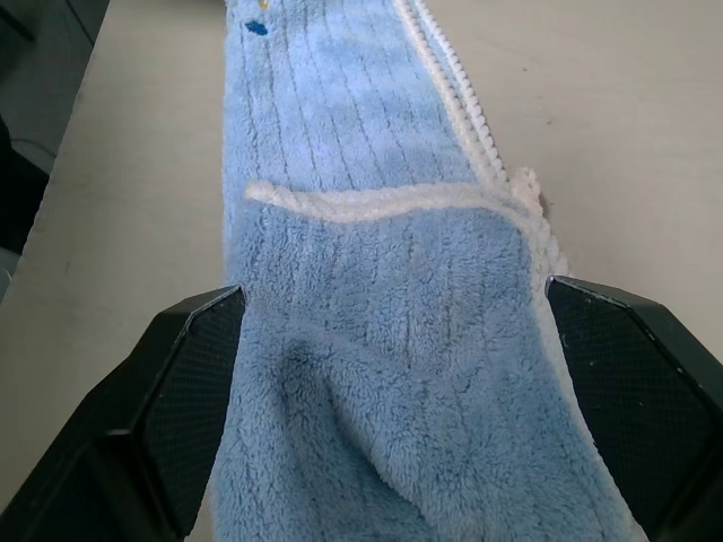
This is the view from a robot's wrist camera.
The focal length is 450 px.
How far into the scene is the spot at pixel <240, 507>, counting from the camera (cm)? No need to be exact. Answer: Looks like 10 centimeters.
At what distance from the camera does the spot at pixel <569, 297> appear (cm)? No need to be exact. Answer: About 9 centimeters.
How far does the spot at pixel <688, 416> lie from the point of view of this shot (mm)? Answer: Depth: 61 millimeters.
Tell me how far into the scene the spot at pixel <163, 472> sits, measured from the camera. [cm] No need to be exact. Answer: 6 centimeters.
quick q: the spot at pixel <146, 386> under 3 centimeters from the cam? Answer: no
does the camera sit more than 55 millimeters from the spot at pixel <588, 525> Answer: yes
